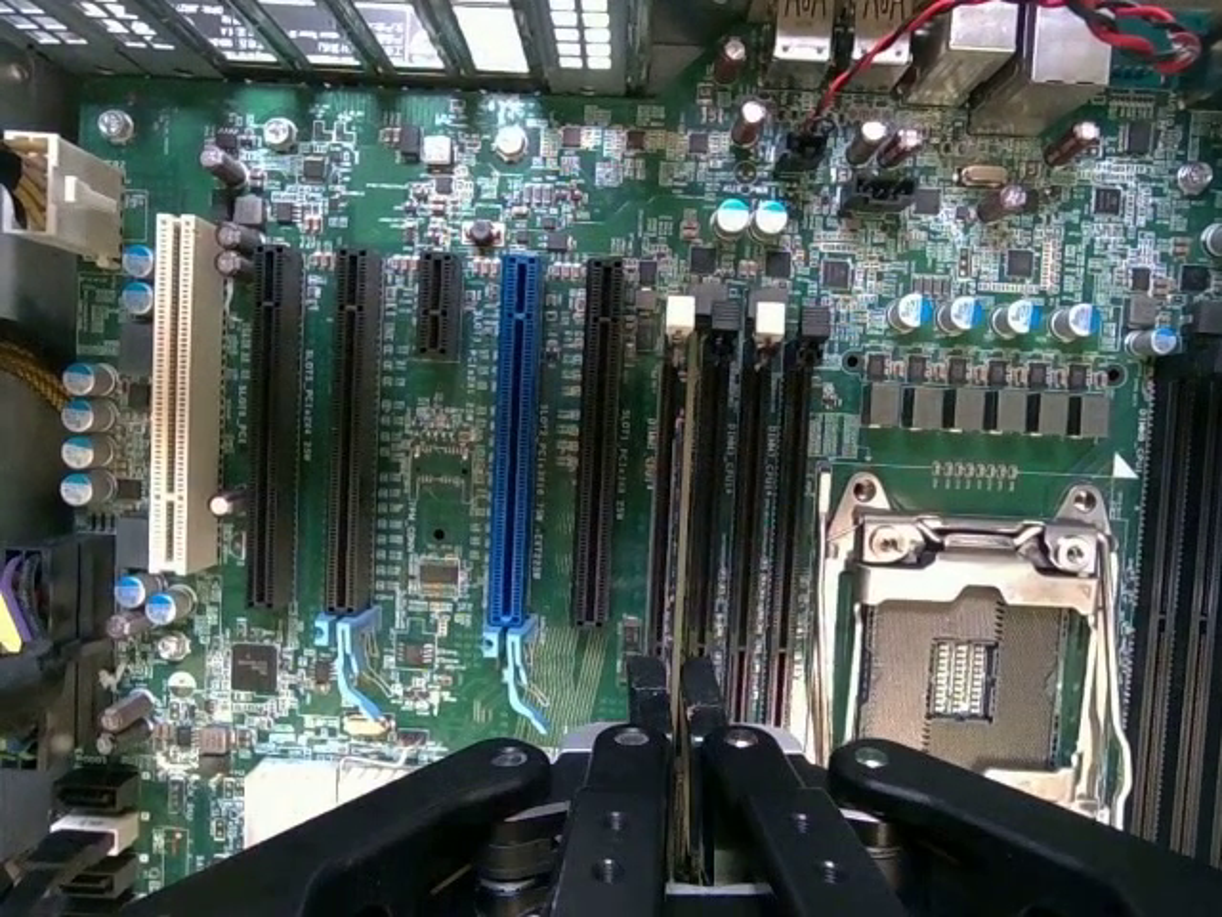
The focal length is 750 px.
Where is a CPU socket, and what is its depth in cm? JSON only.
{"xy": [965, 652], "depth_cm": 18.8}
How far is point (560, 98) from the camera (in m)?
0.186
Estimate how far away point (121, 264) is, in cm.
18.8
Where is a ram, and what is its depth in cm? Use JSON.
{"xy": [682, 575], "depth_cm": 18.4}
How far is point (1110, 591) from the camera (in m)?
0.185
